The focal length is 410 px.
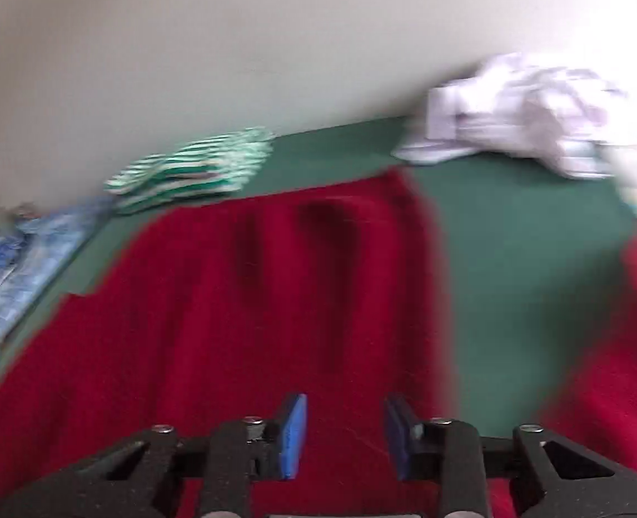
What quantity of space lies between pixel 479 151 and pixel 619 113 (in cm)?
20.7

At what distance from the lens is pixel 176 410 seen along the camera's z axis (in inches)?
11.64

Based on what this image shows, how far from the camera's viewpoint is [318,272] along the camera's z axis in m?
0.370

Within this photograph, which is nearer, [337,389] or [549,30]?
[337,389]

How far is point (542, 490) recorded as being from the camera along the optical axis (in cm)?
5.7

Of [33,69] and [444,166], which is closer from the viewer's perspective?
[444,166]

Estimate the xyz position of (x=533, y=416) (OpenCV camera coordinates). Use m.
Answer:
(0.128, 0.092, 0.213)

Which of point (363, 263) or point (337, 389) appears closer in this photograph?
point (337, 389)

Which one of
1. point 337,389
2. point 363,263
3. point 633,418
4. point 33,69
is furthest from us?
point 33,69

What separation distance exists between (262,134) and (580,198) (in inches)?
17.75

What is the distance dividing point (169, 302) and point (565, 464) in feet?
1.300

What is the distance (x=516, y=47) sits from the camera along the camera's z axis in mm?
492

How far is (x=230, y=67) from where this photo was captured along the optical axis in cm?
63.2

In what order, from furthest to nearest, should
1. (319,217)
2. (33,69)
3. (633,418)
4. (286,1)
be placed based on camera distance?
(33,69), (286,1), (319,217), (633,418)

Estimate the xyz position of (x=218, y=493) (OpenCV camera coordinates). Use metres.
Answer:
(-0.018, 0.039, 0.062)

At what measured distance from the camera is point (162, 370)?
1.101 ft

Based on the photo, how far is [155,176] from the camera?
0.572m

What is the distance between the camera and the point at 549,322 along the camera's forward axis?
0.853 ft

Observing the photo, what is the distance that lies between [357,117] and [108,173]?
1.906 feet

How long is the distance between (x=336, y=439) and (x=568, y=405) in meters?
0.146

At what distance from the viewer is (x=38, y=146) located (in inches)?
33.41

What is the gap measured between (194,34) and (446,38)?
0.396m

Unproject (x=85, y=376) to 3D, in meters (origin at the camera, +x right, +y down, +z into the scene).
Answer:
(-0.237, 0.111, 0.362)
